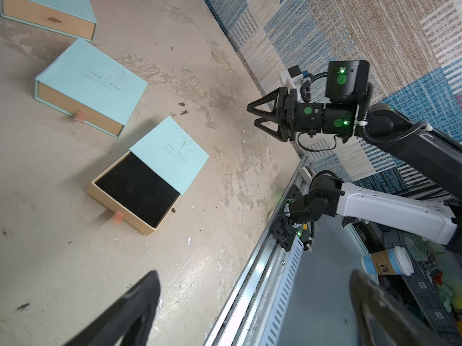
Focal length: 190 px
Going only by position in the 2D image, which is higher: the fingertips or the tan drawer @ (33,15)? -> the tan drawer @ (33,15)
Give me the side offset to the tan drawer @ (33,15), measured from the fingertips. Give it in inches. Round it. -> left 11
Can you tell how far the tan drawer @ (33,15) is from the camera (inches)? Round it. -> 10
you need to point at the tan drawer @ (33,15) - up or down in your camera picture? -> up
